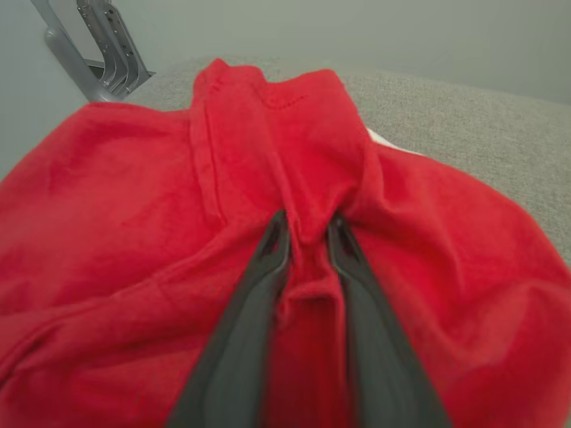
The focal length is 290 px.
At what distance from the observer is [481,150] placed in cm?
15.4

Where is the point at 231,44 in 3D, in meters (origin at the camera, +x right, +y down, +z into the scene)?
(-0.103, -0.326, 0.543)

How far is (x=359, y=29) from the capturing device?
1.493 feet

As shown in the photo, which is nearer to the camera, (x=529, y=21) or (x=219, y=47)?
(x=529, y=21)

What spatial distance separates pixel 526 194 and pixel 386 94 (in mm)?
102

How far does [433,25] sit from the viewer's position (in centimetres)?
41.6

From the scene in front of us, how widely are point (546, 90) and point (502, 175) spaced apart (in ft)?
1.559

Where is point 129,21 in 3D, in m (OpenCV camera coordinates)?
(-0.313, -0.388, 0.566)

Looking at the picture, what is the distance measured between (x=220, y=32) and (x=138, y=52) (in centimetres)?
22.1

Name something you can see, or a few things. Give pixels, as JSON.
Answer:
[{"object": "garment", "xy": [98, 238]}]

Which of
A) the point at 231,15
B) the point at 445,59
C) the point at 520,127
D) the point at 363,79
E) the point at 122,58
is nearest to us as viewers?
the point at 520,127

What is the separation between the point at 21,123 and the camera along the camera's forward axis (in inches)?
20.77

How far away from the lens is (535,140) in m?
0.156

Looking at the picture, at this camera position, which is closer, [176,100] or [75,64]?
[176,100]

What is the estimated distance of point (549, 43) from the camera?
1.264 ft

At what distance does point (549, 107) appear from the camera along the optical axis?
0.172 meters

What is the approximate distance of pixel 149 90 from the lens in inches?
8.46

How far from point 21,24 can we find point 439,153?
2.222 ft
